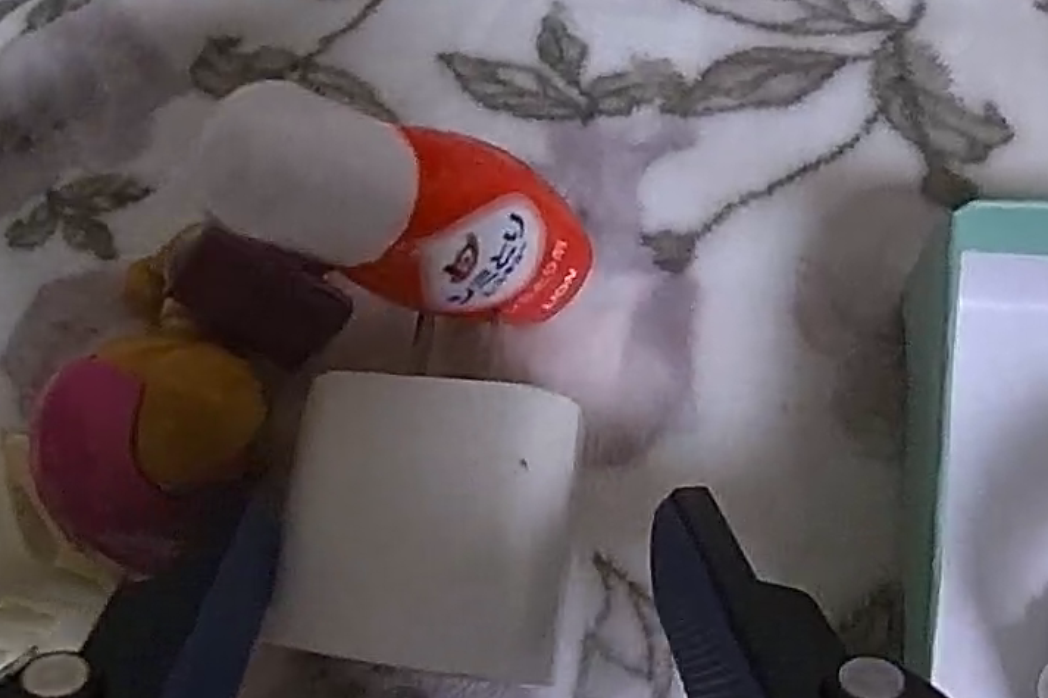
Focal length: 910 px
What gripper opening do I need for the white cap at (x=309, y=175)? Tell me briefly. Around 1.9 cm, I'd say.
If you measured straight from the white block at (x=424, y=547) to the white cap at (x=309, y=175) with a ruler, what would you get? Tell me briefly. Looks like 5.2 cm.
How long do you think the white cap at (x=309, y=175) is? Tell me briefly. Around 2.8 cm long.
